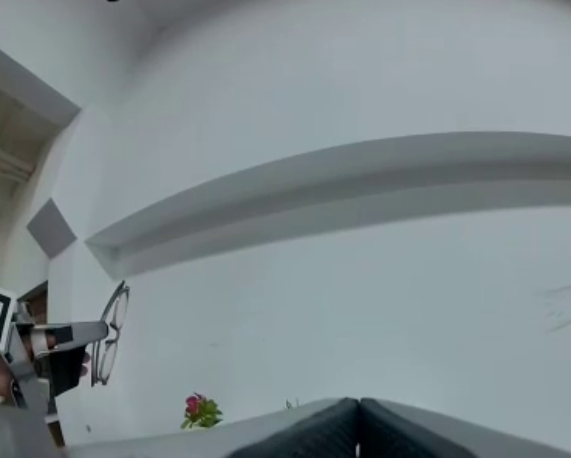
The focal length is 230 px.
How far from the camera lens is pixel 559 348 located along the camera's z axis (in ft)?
0.96

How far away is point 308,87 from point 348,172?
0.29 metres

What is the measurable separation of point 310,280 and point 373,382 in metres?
0.33

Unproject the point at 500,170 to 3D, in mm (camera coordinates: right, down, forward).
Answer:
(632, -222, 532)

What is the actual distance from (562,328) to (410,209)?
0.59 m

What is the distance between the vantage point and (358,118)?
583mm

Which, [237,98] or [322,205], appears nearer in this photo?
[322,205]

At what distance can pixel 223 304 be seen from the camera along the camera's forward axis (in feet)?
2.41

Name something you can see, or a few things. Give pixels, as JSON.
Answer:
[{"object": "held glasses", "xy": [115, 324]}]

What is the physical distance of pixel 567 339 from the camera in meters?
0.29

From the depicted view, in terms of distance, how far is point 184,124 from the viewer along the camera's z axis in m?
0.86

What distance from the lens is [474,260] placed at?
1.596ft

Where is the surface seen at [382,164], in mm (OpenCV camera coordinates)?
(261, -190, 622)

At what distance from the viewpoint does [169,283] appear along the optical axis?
85.4 cm

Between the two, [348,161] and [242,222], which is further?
[242,222]

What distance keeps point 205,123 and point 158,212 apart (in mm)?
332

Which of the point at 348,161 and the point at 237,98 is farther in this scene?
the point at 237,98

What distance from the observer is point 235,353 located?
0.67m
